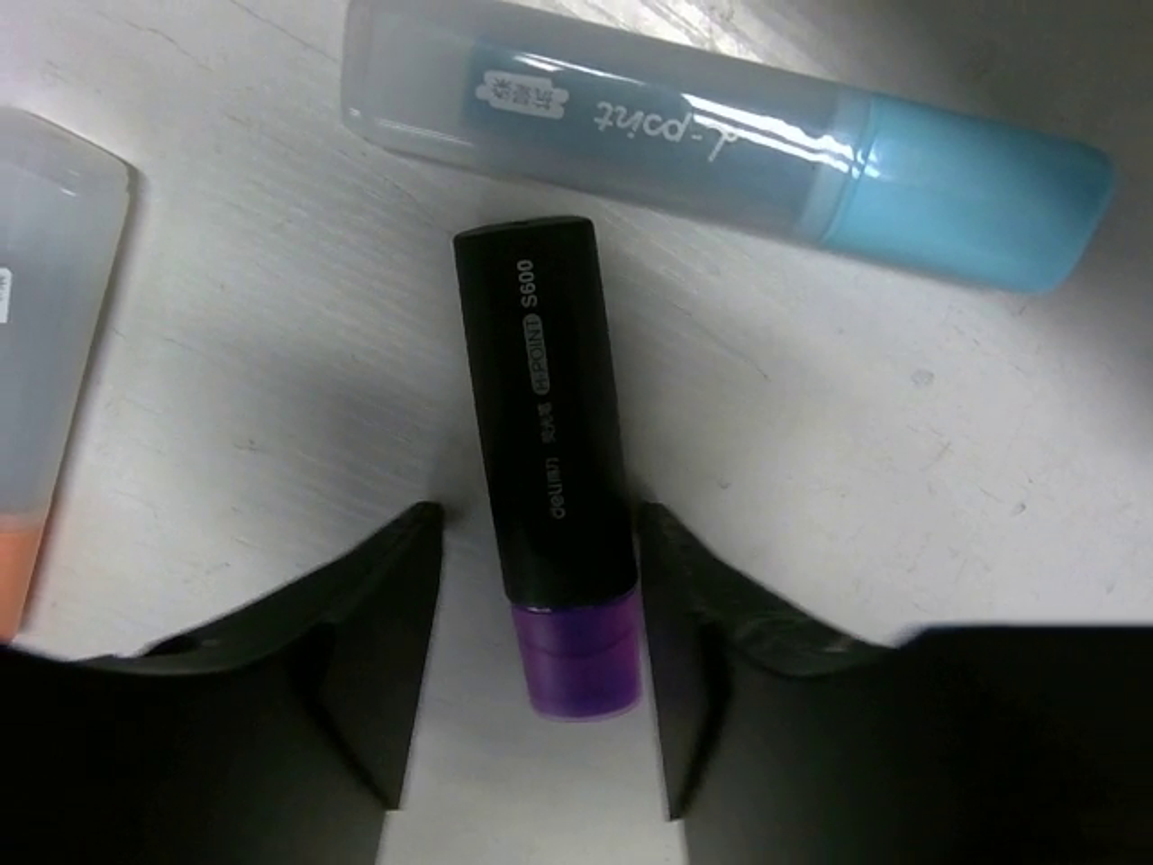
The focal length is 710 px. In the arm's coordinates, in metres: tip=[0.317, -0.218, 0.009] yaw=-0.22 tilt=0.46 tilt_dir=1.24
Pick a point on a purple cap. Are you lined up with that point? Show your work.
Purple cap: at (582, 662)
Where the gripper would land: (537, 518)
Offset right in the picture ≈ 0.009 m
Offset up in the picture ≈ -0.027 m
Picture right, in the arm's axes = (cos(yaw), sin(yaw)) = (cos(-0.22), sin(-0.22)) = (0.976, -0.218)
Picture up, in the arm's axes = (-sin(yaw), cos(yaw)) = (0.218, 0.976)
Move = offset right * picture right + offset up * picture up = 0.009 * (0.976, -0.218) + (-0.027) * (0.218, 0.976) = (0.003, -0.028) m
Goal = tip + move = (0.317, -0.218) + (0.003, -0.028) = (0.320, -0.246) m
Distance to move = sqrt(0.003^2 + (-0.028)^2) = 0.028 m
Lined up (within 0.02 m)? 0.028 >= 0.02, so no
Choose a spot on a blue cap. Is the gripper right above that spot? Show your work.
Blue cap: at (973, 193)
Where the gripper would land: (537, 518)
Offset right in the picture ≈ 0.067 m
Offset up in the picture ≈ 0.066 m
Picture right, in the arm's axes = (cos(yaw), sin(yaw)) = (cos(-0.22), sin(-0.22)) = (0.976, -0.218)
Picture up, in the arm's axes = (-sin(yaw), cos(yaw)) = (0.218, 0.976)
Move = offset right * picture right + offset up * picture up = 0.067 * (0.976, -0.218) + 0.066 * (0.218, 0.976) = (0.080, 0.050) m
Goal = tip + move = (0.317, -0.218) + (0.080, 0.050) = (0.397, -0.168) m
Distance to move = sqrt(0.080^2 + 0.050^2) = 0.094 m
Lined up (within 0.02 m)? 0.094 >= 0.02, so no
